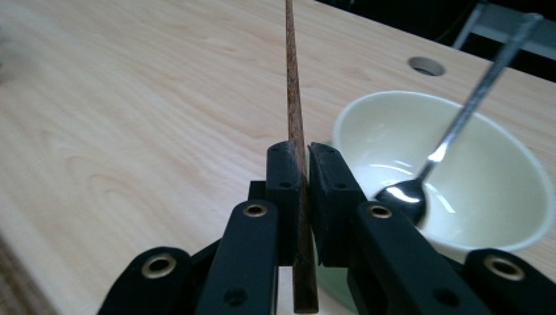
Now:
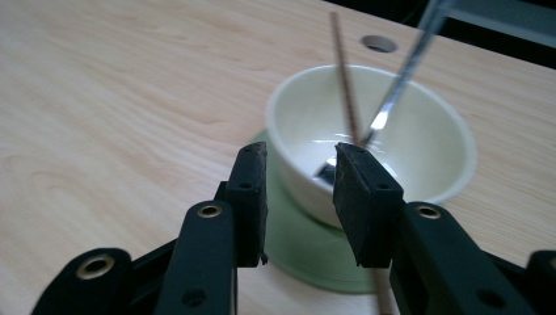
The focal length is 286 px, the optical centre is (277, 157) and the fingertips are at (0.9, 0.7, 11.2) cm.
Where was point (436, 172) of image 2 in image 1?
[504, 214]
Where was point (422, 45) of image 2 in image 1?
[492, 77]
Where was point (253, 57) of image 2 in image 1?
[300, 72]
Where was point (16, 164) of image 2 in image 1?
[76, 165]
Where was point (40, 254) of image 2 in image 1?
[98, 257]
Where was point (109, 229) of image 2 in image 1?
[162, 238]
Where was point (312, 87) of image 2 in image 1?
[372, 112]
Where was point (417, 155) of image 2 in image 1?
[480, 192]
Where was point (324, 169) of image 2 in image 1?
[379, 194]
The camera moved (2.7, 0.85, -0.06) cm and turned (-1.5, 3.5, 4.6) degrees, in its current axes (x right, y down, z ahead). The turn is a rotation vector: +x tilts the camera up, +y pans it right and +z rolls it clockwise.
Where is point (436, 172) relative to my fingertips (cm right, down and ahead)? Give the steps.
In image 1: (504, 214)
Lens distortion: small
With the camera's turn undone = (504, 214) rotated by (1.5, -3.5, -4.6) degrees = (479, 187)
Disparity in x = 479 - 436 = 43 px
Pixels from centre = 479 - 277 = 202 px
Depth = (focal length * move right - pixels from centre * move ahead) / disparity = (286 * 2.7 - 202 * (-0.06)) / 43 = (772.2 - (-12.12)) / 43 = 784.32 / 43 = 18.2 cm
Right of the camera = (x - centre x) * depth / focal length = (436 - 277) * 18.2 / 286 = 10.1 cm
Down from the camera = (y - centre y) * depth / focal length = (172 - 157) * 18.2 / 286 = 1.0 cm
Offset = (right, down, depth) - fingertips = (10.1, 1.0, 18.2) - (0.9, 0.7, 11.2) = (9.2, 0.3, 7.0) cm
Between the fingers? no
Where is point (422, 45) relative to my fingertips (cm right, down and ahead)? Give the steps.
In image 1: (492, 77)
Lens distortion: small
With the camera's turn undone = (492, 77) rotated by (1.5, -3.5, -4.6) degrees = (460, 57)
Disparity in x = 460 - 422 = 38 px
Pixels from centre = 460 - 277 = 183 px
Depth = (focal length * move right - pixels from centre * move ahead) / disparity = (286 * 2.7 - 183 * (-0.06)) / 38 = (772.2 - (-10.98)) / 38 = 783.18 / 38 = 20.6 cm
Right of the camera ≈ 10.6 cm
Down from the camera ≈ -8.1 cm
Offset = (right, down, depth) - fingertips = (10.6, -8.1, 20.6) - (0.9, 0.7, 11.2) = (9.7, -8.8, 9.4) cm
Between the fingers? no
